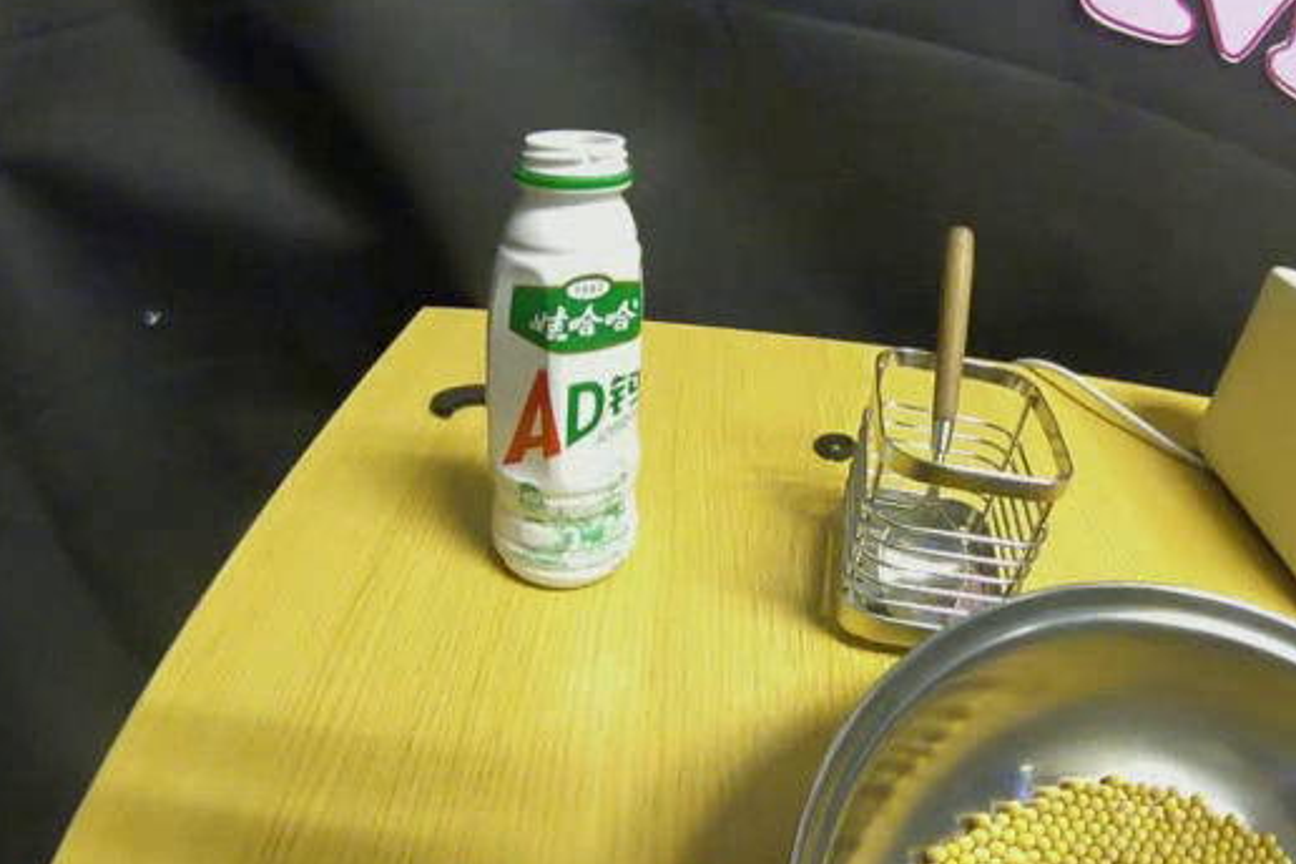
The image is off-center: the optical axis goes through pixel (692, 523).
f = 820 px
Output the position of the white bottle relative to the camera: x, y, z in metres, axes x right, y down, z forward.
(-0.050, -0.064, 0.264)
